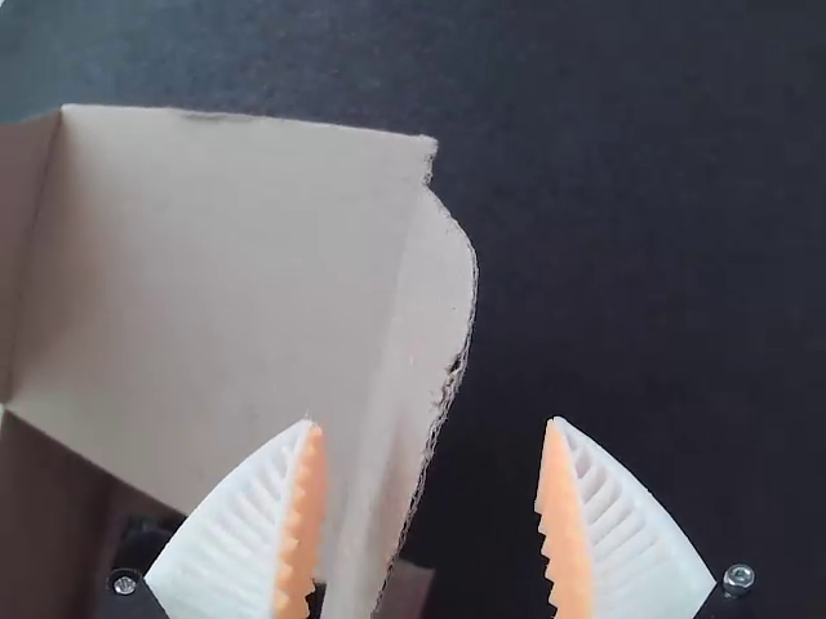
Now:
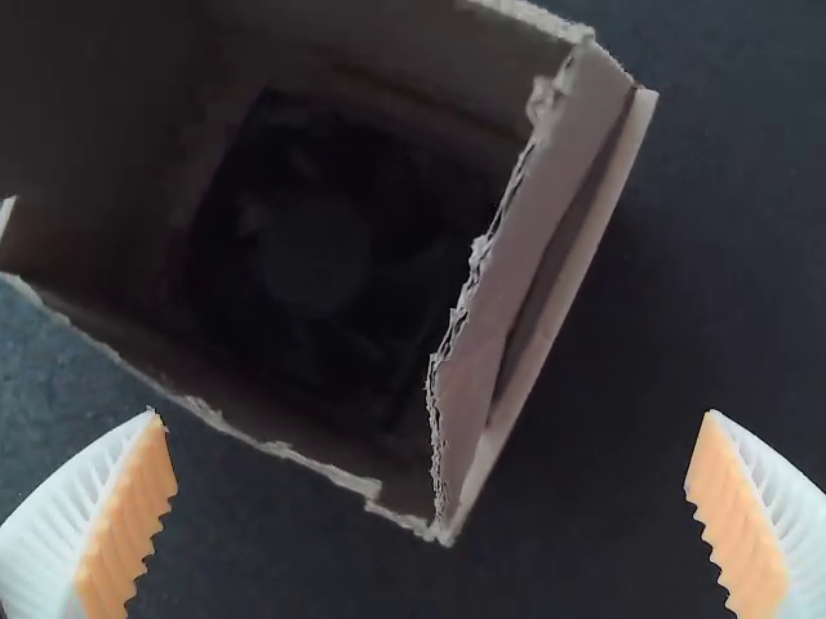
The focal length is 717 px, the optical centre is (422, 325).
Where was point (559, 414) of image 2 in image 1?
out of view
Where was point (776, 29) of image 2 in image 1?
[600, 316]
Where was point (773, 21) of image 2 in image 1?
[597, 307]
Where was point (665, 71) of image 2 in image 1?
[475, 418]
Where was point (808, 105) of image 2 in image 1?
[642, 401]
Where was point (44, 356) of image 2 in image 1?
out of view
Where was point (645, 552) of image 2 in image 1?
out of view
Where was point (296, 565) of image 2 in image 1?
out of view
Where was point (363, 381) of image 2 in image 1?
out of view
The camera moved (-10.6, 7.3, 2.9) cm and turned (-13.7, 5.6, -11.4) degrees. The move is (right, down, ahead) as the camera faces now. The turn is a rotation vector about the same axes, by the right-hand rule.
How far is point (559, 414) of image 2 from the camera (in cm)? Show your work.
In image 1: out of view, so can't triangulate
Depth by eye: about 25.2 cm
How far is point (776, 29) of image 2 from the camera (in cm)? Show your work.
In image 1: (600, 316)
Lens distortion: too large to triangulate
Depth by eye: about 24.9 cm
